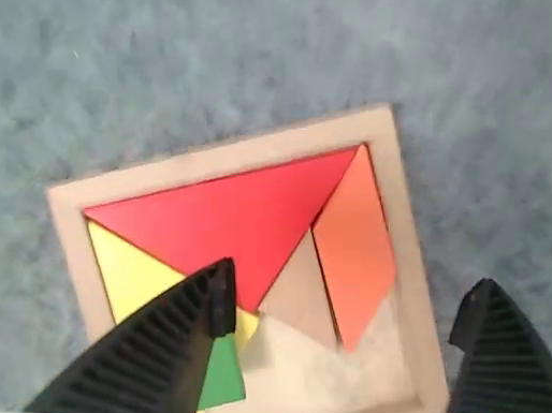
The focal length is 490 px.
straight-line distance the yellow triangle at 134,273 to the floor at 321,368 ... 7.7 cm
est. distance the large red triangle at 236,219 to the square wooden tray at 236,150 ... 2.3 cm
estimated depth of the square wooden tray at 236,150 ... 16.4 cm
the surface at 53,360 ↔ the orange parallelogram at 354,250 distance ... 11.8 cm
the large red triangle at 236,219 observed depth ... 16.6 cm
